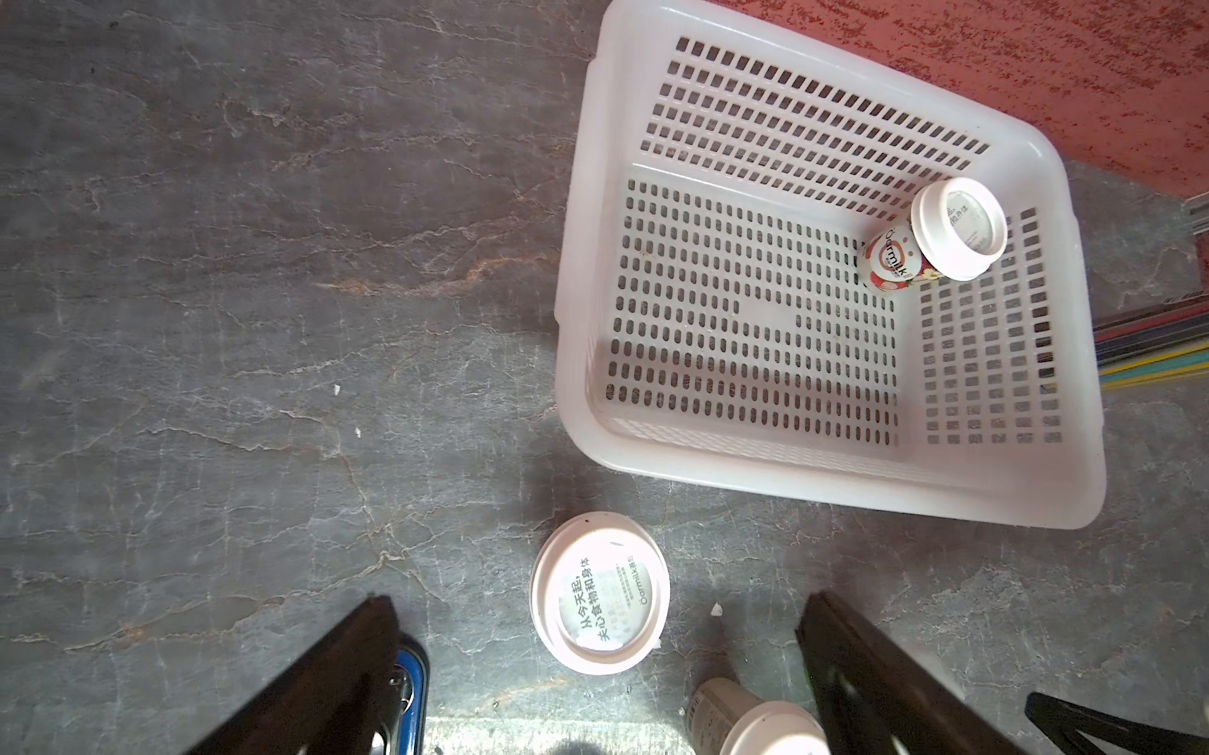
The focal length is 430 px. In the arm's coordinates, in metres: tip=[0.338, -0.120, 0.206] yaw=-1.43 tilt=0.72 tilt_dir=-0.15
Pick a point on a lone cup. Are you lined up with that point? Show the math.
Lone cup: pixel (598, 592)
Spot straight below the gripper: (529, 524)
Offset right in the image ≈ 0.031 m
Offset up in the image ≈ -0.026 m
Image right, in the arm's axes = (cos(yaw), sin(yaw)) = (cos(-1.43), sin(-1.43)) = (0.140, -0.990)
Image up, in the arm's axes = (-sin(yaw), cos(yaw)) = (0.990, 0.140)
Move = offset right × image right + offset up × image up = 0.031 × (0.140, -0.990) + (-0.026) × (0.990, 0.140) = (-0.021, -0.034) m
Goal = tip + move = (0.338, -0.120) + (-0.021, -0.034) = (0.317, -0.154) m
Length of the move = √((-0.021)² + (-0.034)²) = 0.040 m
Lined up (within 0.02 m)? 0.040 ≥ 0.02, so no
